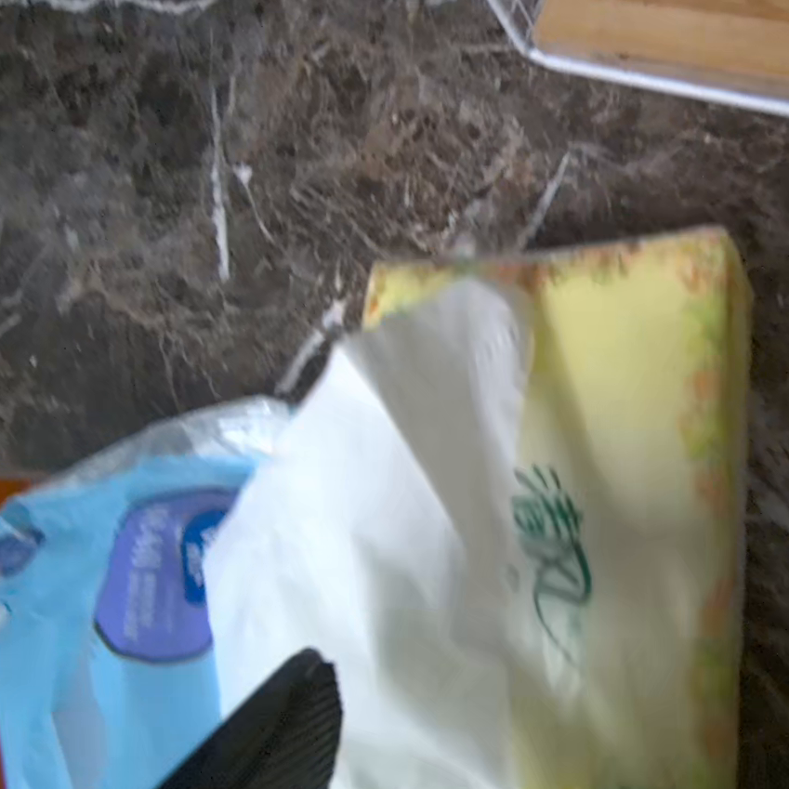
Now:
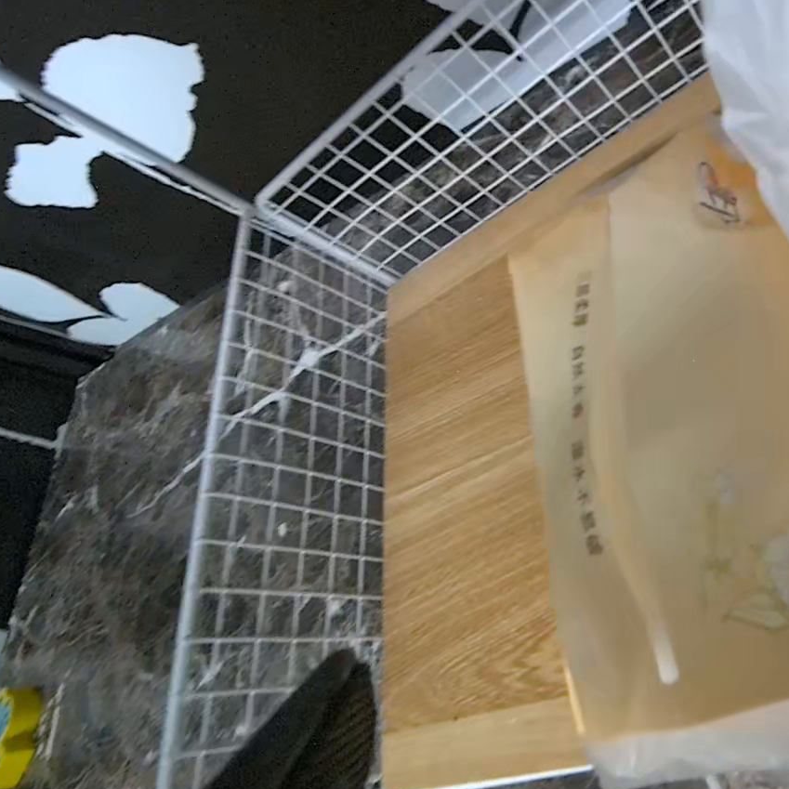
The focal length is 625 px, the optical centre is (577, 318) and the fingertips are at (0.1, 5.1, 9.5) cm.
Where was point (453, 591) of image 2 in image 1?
out of view
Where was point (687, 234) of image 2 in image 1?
out of view
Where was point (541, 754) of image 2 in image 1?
[738, 58]
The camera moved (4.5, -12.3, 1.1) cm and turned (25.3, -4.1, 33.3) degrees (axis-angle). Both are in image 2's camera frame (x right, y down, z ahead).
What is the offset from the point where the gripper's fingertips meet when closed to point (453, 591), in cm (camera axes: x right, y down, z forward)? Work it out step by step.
Same point in image 1: out of view, so can't triangulate
Estimated depth ≈ 21.5 cm
Right of the camera ≈ -4.3 cm
Down from the camera ≈ 8.7 cm
Offset = (right, down, depth) - fingertips = (-4.3, 8.7, 21.5) - (0.1, 5.1, 9.5) = (-4.4, 3.6, 12.0) cm
Would closing now pinch that exact spot? no
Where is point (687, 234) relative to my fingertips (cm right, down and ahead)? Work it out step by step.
Same point in image 1: out of view, so can't triangulate
Estimated depth ≈ 13.6 cm
Right of the camera = (x - centre x) * depth / focal length = (687 - 577) * 13.6 / 625 = 2.4 cm
Down from the camera = (y - centre y) * depth / focal length = (234 - 318) * 13.6 / 625 = -1.8 cm
Offset = (right, down, depth) - fingertips = (2.4, -1.8, 13.6) - (0.1, 5.1, 9.5) = (2.3, -6.9, 4.1) cm
Would closing now pinch that exact spot? no
